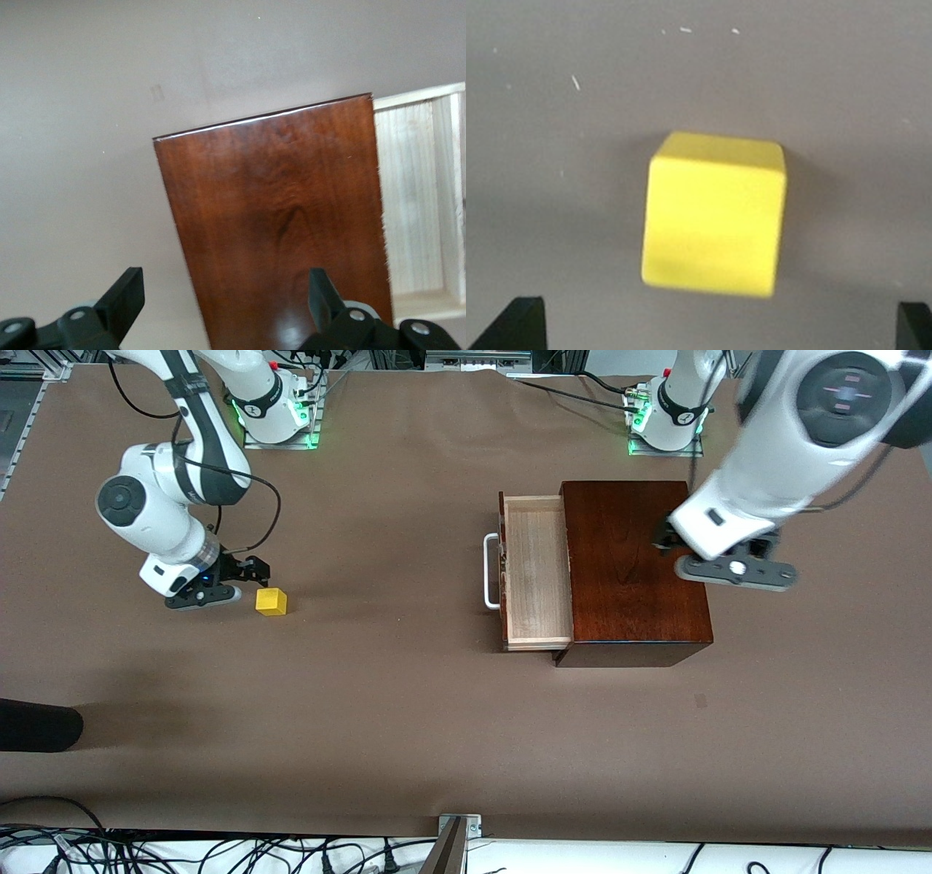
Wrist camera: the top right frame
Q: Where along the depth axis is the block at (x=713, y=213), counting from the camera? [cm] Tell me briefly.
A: Estimated at 22.2 cm.
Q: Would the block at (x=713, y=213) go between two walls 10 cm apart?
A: yes
